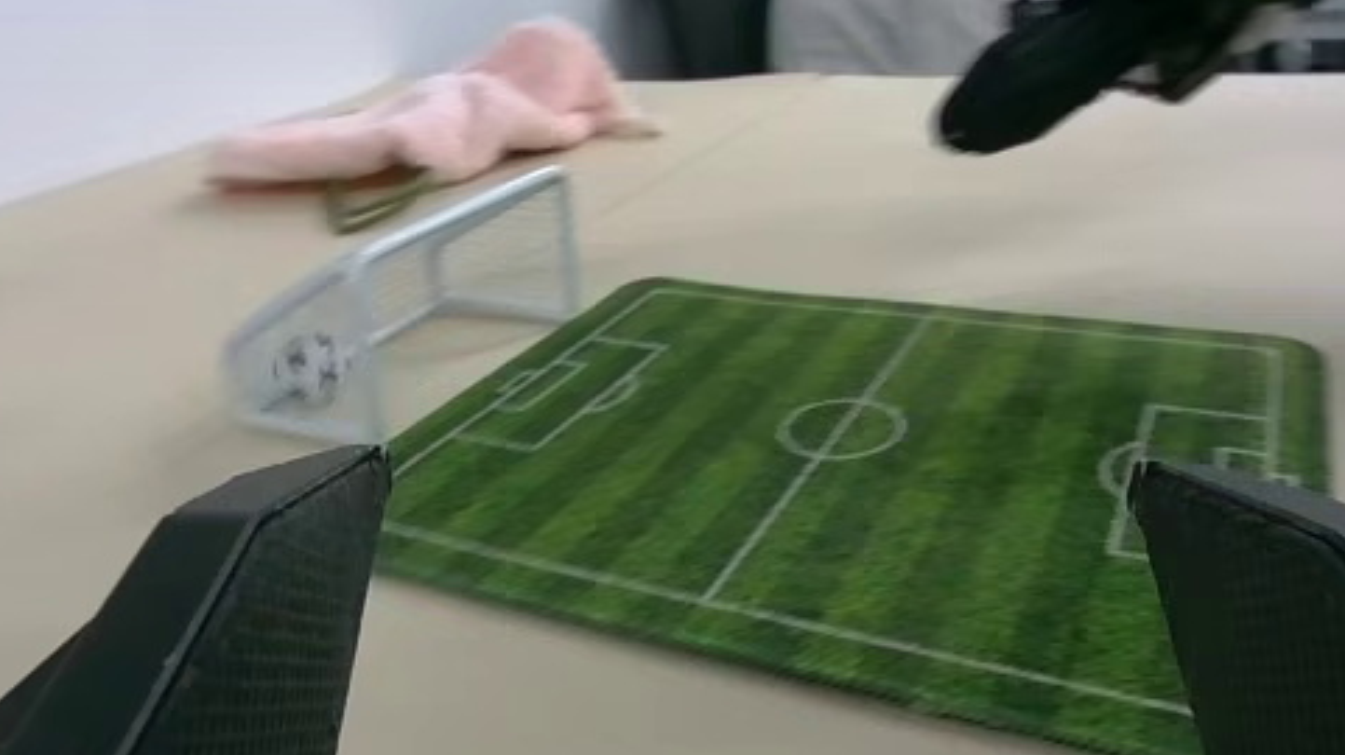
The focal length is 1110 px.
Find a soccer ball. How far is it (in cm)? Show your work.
Pixel: (308, 364)
Endpoints: (281, 353), (341, 383)
Size in pixels = sqrt((341 - 281)^2 + (383 - 353)^2) = 67 px
Real size: about 2.0 cm
Distance = focal length * real size / size in pixels = 1110 * 2.0 / 67 = 33.1 cm
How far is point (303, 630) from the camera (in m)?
0.079
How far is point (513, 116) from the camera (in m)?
0.655
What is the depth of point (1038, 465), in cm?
27.1
